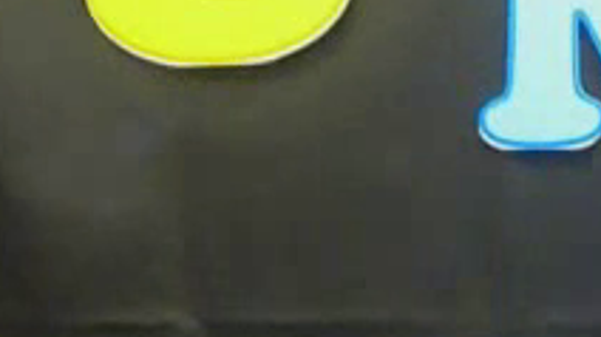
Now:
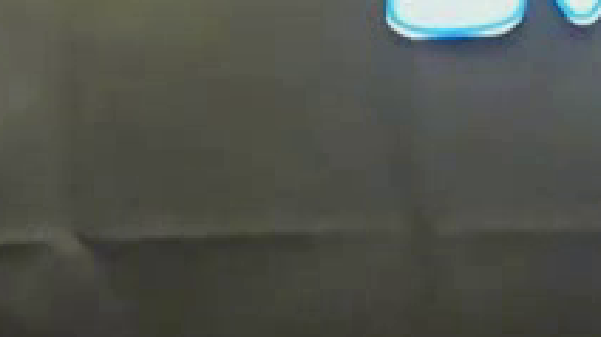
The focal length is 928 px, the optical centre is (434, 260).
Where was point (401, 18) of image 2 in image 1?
[493, 131]
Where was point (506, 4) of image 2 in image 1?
[589, 121]
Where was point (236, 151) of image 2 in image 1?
[345, 247]
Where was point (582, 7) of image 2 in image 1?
out of view
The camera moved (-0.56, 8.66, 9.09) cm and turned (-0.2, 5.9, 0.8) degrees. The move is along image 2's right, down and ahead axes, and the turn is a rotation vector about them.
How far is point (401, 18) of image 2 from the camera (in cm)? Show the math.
Match in image 1: (493, 131)
Lens distortion: too large to triangulate
Depth ≈ 71.0 cm
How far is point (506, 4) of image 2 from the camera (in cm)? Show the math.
Match in image 1: (589, 121)
Lens distortion: too large to triangulate
Depth ≈ 69.9 cm
